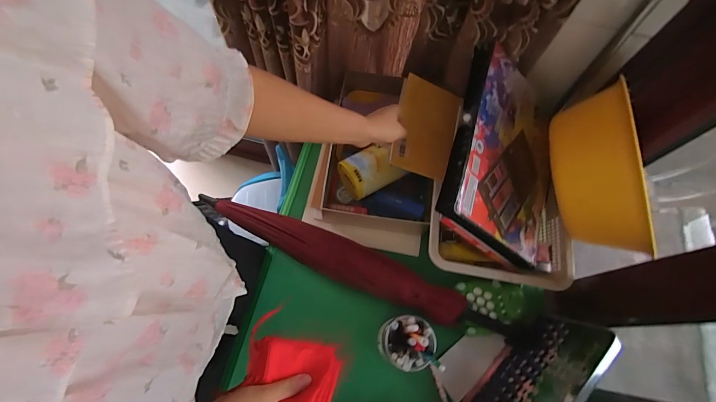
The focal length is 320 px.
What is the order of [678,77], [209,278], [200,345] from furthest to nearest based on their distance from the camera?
[678,77], [200,345], [209,278]

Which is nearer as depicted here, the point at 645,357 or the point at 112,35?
the point at 112,35

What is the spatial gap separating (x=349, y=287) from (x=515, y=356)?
1.076 feet

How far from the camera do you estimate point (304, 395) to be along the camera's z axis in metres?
0.396

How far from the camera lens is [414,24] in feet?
2.107

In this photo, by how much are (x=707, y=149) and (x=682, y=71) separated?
4.303ft

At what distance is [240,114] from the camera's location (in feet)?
1.110

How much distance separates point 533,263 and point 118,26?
0.650 metres

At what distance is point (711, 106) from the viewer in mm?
517

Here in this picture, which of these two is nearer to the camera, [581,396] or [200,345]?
[200,345]

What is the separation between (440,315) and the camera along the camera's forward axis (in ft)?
1.964

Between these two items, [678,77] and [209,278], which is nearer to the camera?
[209,278]

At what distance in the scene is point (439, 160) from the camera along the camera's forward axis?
64.2 centimetres

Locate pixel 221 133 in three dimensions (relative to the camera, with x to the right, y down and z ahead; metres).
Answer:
(-0.141, -0.070, 0.339)

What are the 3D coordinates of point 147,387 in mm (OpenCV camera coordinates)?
(-145, 128, 228)

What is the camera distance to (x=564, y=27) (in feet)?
1.896

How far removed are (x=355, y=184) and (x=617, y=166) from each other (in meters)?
0.451

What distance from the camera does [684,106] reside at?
21.12 inches

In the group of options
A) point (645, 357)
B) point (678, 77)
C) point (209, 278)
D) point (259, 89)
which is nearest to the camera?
point (209, 278)

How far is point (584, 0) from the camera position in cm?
53.3

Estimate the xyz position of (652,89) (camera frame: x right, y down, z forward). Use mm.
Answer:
(503, -192, 543)

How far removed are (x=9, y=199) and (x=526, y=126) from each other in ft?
2.236

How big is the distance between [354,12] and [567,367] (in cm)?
69.7
